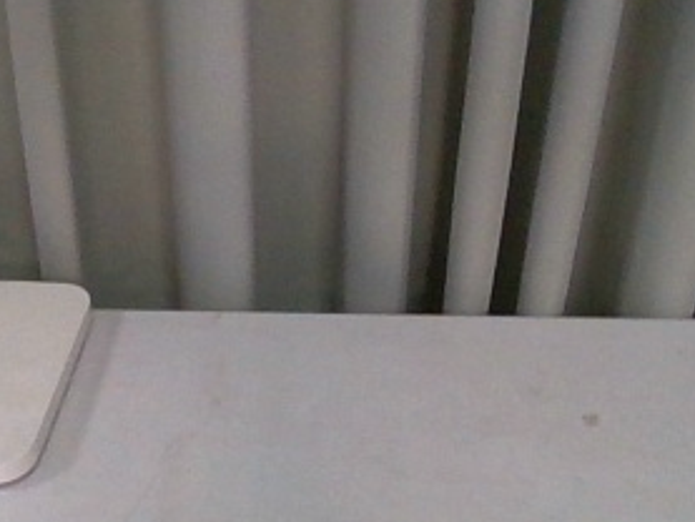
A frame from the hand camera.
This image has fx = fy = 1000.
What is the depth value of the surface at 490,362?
57.7 centimeters
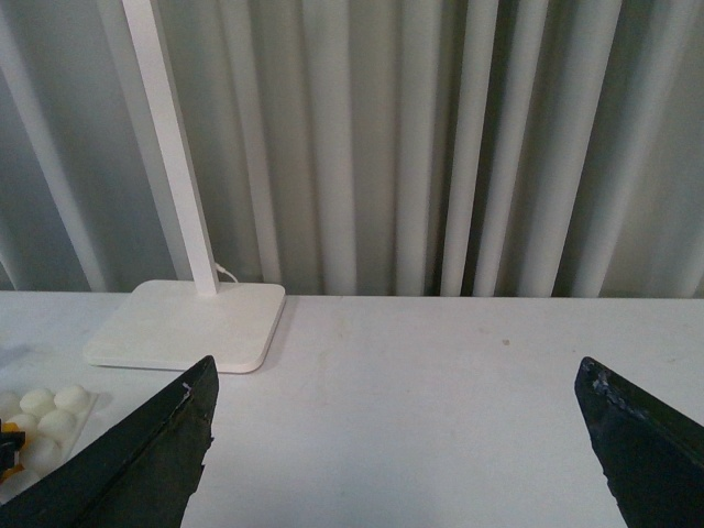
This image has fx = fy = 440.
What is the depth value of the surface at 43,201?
62.2 centimeters
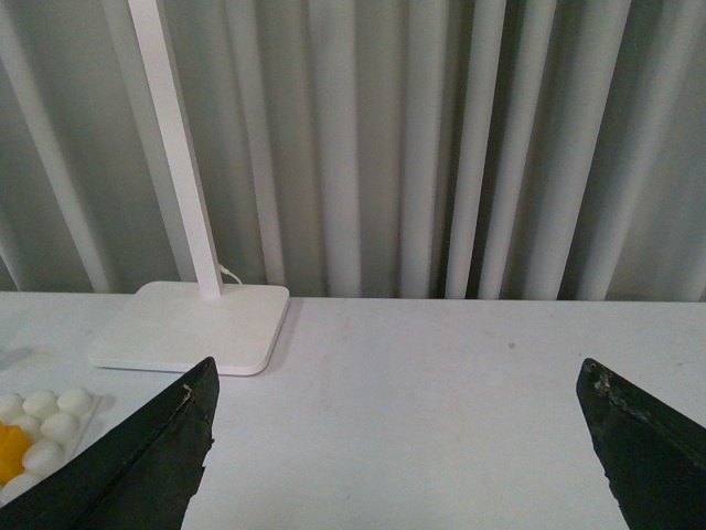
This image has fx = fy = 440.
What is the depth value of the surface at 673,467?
7.3 centimeters
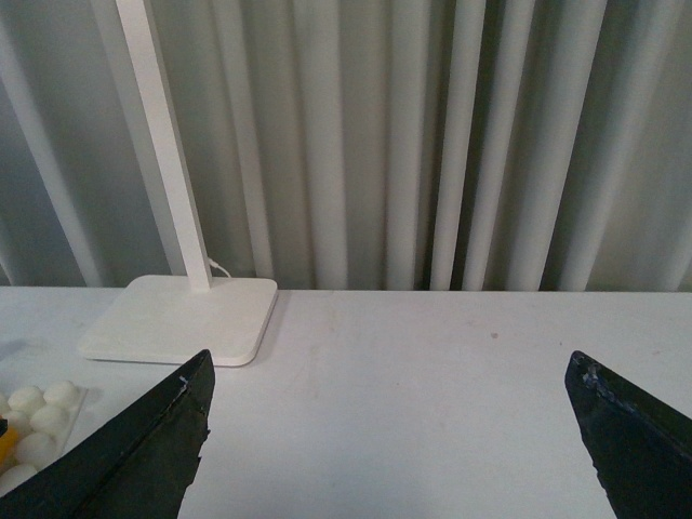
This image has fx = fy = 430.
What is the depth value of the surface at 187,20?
49.8 centimeters
